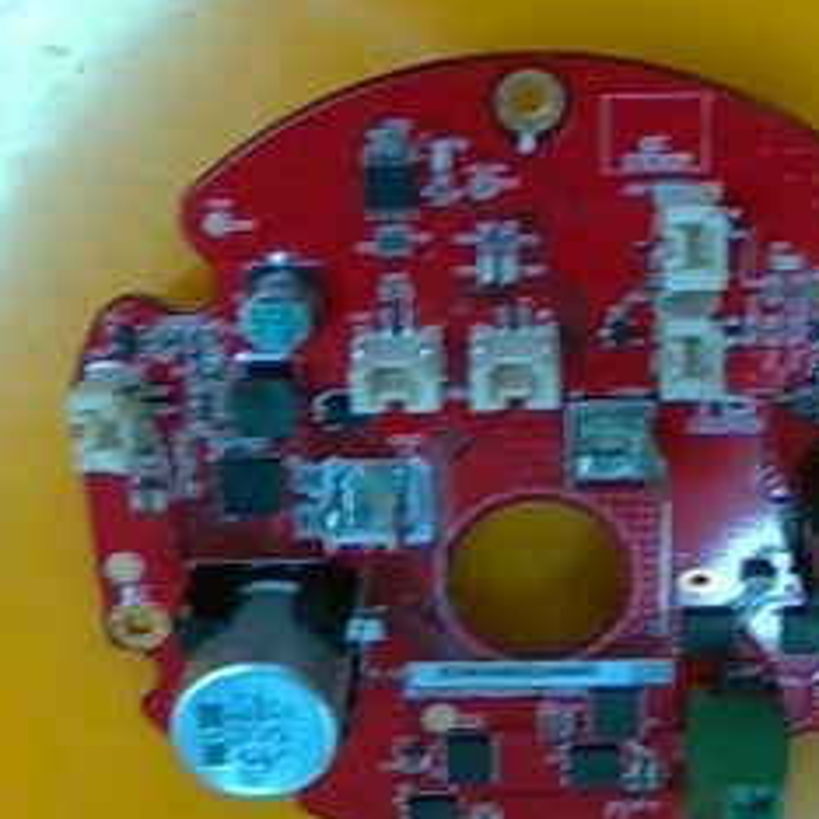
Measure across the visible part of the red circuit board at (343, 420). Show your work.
Actual size ~ 7.2 cm
Edges: (78, 375), (792, 498)
Apparent size = sqrt((792 - 78)**2 + (498 - 375)**2) = 725 px
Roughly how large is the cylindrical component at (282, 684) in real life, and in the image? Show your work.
Actual size ~ 1.7 cm
Edges: (203, 775), (326, 635)
Apparent size = sqrt((326 - 203)**2 + (775 - 635)**2) = 186 px
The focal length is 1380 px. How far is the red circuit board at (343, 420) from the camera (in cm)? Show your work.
Distance from the camera = focal length * actual size / apparent size = 1380 * 7.2 / 725 = 13.7 cm
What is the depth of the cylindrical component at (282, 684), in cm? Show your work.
Distance from the camera = focal length * actual size / apparent size = 1380 * 1.7 / 186 = 12.6 cm
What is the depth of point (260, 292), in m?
0.129
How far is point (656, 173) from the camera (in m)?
0.126
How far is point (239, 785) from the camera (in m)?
0.131
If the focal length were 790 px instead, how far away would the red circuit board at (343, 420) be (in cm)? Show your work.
Distance from the camera = focal length * actual size / apparent size = 790 * 7.2 / 725 = 7.8 cm
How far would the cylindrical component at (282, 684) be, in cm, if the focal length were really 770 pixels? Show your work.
Distance from the camera = focal length * actual size / apparent size = 770 * 1.7 / 186 = 7.0 cm
